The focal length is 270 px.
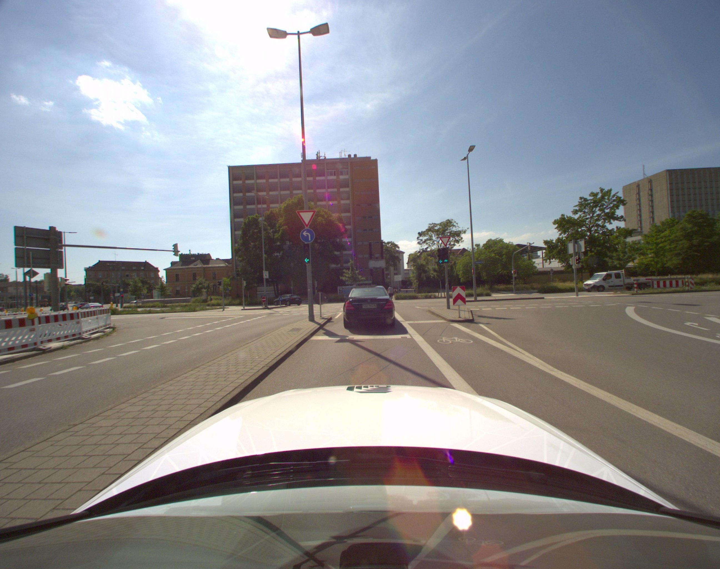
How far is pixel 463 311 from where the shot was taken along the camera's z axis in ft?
41.2

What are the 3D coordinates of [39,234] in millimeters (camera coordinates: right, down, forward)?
(-19684, -2878, 16301)

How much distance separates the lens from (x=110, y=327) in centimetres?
1383

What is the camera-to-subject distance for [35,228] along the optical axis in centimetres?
1602

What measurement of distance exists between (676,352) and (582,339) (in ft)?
5.21

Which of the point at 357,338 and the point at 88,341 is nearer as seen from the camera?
the point at 357,338

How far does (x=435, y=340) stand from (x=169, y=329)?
39.3 feet

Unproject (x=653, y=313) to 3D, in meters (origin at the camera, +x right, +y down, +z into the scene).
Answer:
(10.91, 1.15, 10.19)

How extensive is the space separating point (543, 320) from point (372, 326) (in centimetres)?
629

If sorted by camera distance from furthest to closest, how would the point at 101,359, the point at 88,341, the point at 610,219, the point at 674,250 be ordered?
the point at 674,250 → the point at 610,219 → the point at 88,341 → the point at 101,359

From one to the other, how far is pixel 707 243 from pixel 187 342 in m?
66.8

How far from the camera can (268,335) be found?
788 cm

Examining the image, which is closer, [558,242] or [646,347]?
[646,347]

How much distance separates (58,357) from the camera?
7.33 metres

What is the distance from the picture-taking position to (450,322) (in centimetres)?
1021

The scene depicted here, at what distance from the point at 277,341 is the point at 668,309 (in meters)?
14.9

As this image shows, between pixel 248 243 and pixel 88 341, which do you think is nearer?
pixel 88 341

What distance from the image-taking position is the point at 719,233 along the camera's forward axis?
41.8 metres

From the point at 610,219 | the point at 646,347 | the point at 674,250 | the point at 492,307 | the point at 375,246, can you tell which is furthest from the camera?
the point at 375,246

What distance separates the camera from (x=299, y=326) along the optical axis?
940 centimetres

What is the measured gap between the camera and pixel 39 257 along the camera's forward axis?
16.2 m

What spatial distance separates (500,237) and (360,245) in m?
40.9

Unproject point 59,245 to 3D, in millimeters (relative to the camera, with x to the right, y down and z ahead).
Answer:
(-19096, -2316, 16819)
